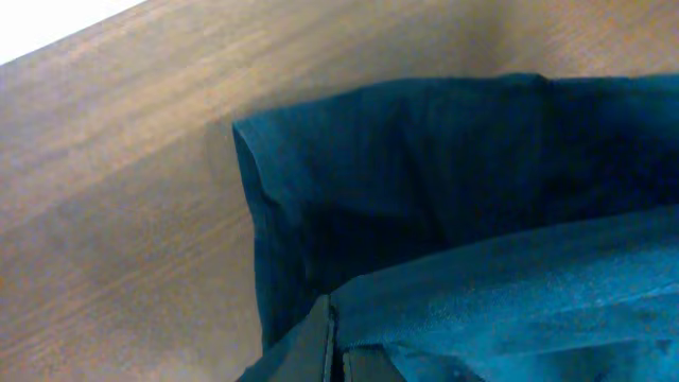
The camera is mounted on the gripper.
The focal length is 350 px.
Q1. Which one is closer up, the spot at (x=543, y=221) or the spot at (x=300, y=362)?
A) the spot at (x=300, y=362)
B) the spot at (x=543, y=221)
A1. A

Q2. Could you estimate how far the spot at (x=557, y=152) is from the camera?
A) 5 inches
B) 11 inches
A2. B

Q3. Depth of the spot at (x=220, y=39) from the viewer?
A) 26 inches
B) 37 inches
C) 18 inches
D) 13 inches
A3. D

Q4. Kindly provide the distance between the spot at (x=39, y=99) and the spot at (x=543, y=221).
A) 9 inches
B) 18 inches
A4. B

Q5. Can you estimate how far the spot at (x=557, y=152) is from the spot at (x=251, y=111)?
A) 7 inches
B) 11 inches
C) 3 inches
D) 4 inches
A5. B

Q6. What's the as-the-crow-flies distance from the spot at (x=300, y=362) to the spot at (x=220, y=39)?
A) 22 inches
B) 13 inches
A6. B

Q7. Estimate the distance between the camera and the spot at (x=251, y=111).
A) 22 inches
B) 7 inches
C) 41 inches
D) 12 inches
A7. D

Q8. What's the depth to the spot at (x=39, y=99)?
A) 12 inches
B) 18 inches
A8. A

